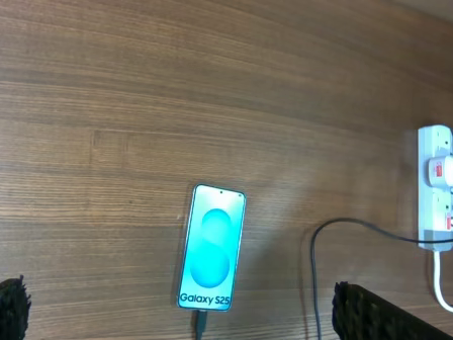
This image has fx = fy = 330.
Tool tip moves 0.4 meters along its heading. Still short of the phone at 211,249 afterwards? no
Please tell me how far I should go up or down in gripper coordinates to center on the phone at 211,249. It's 0.173 meters down.
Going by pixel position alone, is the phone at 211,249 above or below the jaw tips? The phone at 211,249 appears above the jaw tips in the photo.
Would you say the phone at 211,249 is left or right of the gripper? Right, that's it.
